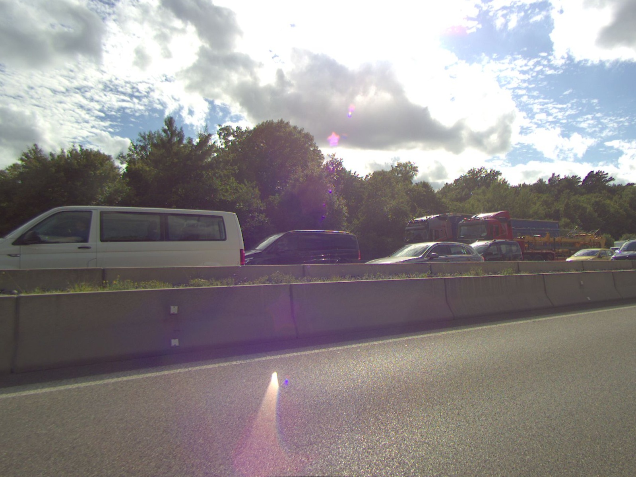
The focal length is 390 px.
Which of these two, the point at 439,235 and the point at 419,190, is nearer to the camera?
the point at 439,235

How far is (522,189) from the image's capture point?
5811 centimetres

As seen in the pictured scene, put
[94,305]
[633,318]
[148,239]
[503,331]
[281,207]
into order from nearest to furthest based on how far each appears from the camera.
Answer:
[94,305] < [503,331] < [148,239] < [633,318] < [281,207]

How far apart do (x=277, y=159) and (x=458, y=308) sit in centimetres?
5144

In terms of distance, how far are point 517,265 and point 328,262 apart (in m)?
6.49

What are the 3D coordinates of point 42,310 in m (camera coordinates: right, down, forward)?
(-3.20, 0.80, 4.52)

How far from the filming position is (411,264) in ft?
30.4

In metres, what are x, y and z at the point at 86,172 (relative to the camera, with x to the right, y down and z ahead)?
(-18.03, -4.92, 30.38)

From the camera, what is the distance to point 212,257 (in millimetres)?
8177

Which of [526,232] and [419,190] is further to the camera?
[419,190]

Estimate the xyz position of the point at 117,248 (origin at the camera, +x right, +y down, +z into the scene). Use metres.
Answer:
(-3.74, 0.18, 7.25)

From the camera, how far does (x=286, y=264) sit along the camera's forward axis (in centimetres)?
759

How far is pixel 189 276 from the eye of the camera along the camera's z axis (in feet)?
21.8

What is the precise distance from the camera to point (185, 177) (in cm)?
3482

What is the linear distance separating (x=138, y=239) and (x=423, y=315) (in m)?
5.62

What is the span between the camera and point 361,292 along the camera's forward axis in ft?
22.8

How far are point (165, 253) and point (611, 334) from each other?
8057 millimetres

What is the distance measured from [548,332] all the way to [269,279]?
4738 mm

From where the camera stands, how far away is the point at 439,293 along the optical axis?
7.92 metres

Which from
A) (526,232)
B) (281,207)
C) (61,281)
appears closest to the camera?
(61,281)

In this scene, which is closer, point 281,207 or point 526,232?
point 526,232

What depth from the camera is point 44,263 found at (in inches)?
263

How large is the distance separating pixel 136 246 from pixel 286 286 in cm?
323
